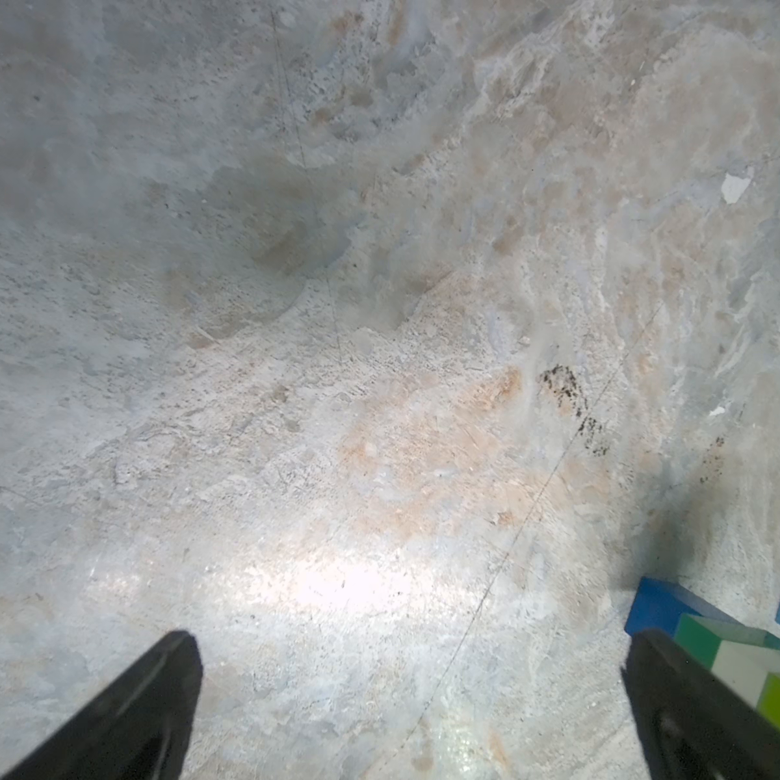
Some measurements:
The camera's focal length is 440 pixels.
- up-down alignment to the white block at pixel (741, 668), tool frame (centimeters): down 8.8
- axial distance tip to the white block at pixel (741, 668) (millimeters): 53
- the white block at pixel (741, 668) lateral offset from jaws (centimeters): right 13.7
